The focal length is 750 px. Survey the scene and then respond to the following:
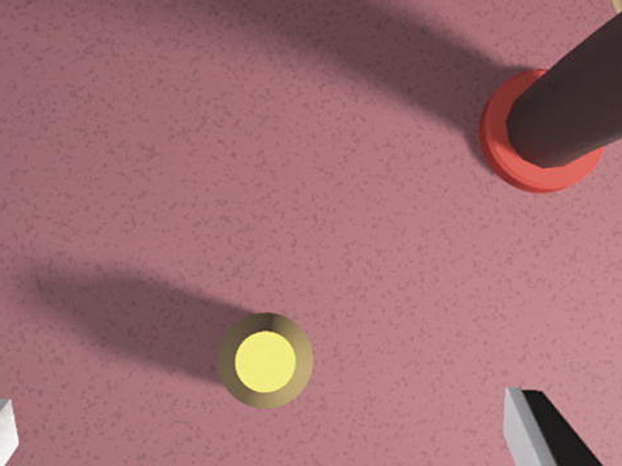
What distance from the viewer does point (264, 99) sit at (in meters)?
0.55

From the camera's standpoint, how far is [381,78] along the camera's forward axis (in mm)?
557

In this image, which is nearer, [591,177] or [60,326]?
[60,326]

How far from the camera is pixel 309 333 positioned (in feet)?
1.73

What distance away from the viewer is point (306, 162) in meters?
0.54

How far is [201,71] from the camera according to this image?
21.64 inches

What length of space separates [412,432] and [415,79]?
0.839 ft

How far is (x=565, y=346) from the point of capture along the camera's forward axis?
536 millimetres

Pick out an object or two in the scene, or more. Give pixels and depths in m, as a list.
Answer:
- bottle (264, 360): 0.384 m

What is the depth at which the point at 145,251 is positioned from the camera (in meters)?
0.53

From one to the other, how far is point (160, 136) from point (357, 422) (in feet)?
0.80

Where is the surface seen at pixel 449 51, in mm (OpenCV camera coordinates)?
(104, -137, 563)

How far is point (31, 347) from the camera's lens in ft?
1.69

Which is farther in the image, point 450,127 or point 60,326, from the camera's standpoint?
point 450,127

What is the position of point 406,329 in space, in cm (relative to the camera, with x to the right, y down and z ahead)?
(6.7, 6.8, 53.1)

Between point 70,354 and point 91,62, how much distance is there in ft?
0.68

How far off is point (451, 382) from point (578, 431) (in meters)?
0.10
